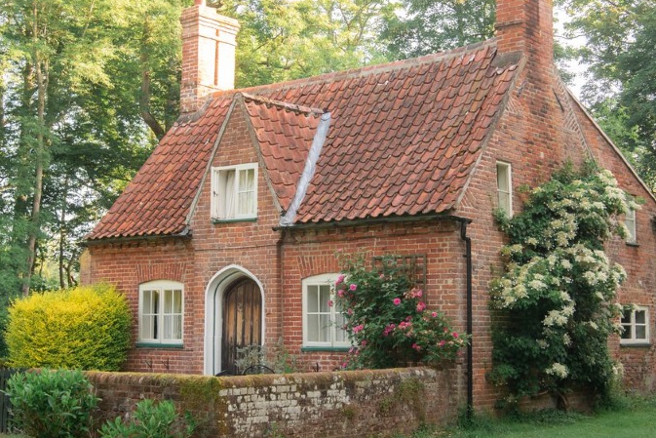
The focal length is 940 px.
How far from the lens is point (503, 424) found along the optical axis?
16.1 m

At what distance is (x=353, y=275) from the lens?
16.5m

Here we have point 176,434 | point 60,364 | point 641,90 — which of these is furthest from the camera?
point 641,90

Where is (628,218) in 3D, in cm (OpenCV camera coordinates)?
(726, -2, 2270)

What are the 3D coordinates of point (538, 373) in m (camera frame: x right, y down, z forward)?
(3.80, 2.78, 16.96)

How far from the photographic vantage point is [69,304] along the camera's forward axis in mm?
20057

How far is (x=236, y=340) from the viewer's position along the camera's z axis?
19.7 m

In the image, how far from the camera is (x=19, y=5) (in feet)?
104

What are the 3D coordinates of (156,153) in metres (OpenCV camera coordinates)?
(-4.26, -1.62, 23.44)

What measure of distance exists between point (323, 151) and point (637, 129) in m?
24.3

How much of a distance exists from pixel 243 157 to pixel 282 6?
1868cm

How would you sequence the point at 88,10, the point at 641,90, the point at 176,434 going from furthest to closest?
the point at 641,90, the point at 88,10, the point at 176,434

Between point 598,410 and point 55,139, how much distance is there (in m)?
21.0

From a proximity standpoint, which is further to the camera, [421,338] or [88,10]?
[88,10]

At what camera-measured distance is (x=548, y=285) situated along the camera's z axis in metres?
16.3

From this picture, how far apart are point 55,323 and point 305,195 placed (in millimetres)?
5966

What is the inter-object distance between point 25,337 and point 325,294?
6727 mm

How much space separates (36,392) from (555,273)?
9.00 meters

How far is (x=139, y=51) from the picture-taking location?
35.2m

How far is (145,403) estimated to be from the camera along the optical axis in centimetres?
1136

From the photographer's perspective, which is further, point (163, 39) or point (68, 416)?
point (163, 39)

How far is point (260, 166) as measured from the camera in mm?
18687

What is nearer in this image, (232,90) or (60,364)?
(60,364)
